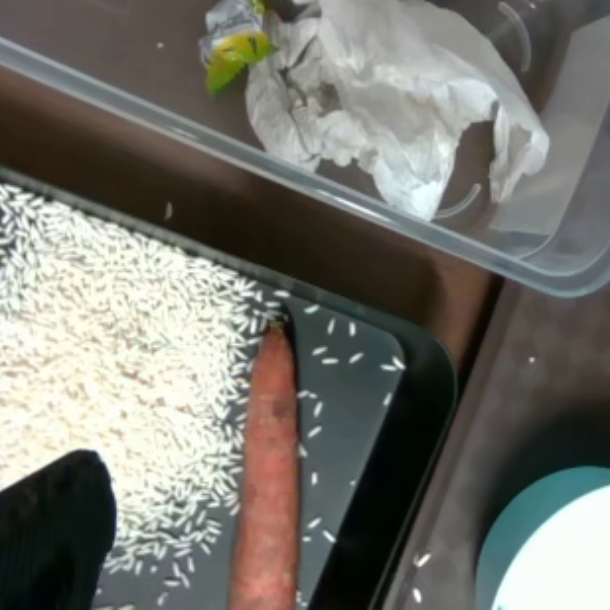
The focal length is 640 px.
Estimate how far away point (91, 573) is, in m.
0.090
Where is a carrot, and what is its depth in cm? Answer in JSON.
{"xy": [263, 569], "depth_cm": 24.3}
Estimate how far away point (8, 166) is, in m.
0.240
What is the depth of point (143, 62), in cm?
24.6
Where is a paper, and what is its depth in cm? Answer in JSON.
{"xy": [374, 87], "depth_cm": 21.6}
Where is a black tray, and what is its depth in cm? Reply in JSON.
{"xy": [374, 460], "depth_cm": 27.5}
